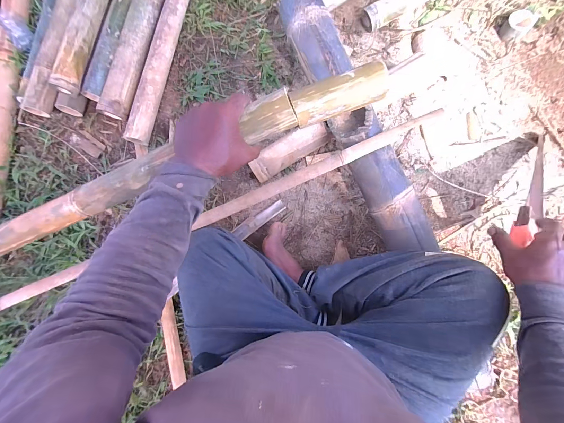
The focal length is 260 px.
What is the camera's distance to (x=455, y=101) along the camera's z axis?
2.342ft

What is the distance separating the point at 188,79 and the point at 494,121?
2.777ft

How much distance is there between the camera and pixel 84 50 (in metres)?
0.698

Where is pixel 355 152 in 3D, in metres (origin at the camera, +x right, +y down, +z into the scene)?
(0.148, -0.118, 0.529)

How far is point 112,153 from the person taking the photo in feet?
2.511

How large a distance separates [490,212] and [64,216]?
35.75 inches

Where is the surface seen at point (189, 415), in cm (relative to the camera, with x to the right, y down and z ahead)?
(-6.7, 14.7, 19.0)

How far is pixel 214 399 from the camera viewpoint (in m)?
0.207

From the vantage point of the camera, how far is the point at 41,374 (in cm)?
19.8

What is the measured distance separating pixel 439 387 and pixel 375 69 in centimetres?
47.2

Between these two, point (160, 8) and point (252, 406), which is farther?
point (160, 8)

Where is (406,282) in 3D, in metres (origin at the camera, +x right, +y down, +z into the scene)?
(0.218, 0.124, 0.462)

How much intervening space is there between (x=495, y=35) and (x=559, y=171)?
0.405 m

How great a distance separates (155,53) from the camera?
2.367ft

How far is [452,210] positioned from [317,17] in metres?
0.553

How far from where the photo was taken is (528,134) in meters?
0.679

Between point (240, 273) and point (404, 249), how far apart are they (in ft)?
1.104

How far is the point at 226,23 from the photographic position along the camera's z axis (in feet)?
2.521

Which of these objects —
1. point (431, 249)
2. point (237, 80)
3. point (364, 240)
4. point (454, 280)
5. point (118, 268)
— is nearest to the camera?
point (118, 268)

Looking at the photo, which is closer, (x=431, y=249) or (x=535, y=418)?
(x=535, y=418)

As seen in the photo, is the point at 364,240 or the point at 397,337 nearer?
the point at 397,337

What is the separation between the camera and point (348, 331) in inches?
17.91

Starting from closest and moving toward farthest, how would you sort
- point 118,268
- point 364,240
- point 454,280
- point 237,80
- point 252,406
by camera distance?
point 252,406, point 118,268, point 454,280, point 364,240, point 237,80
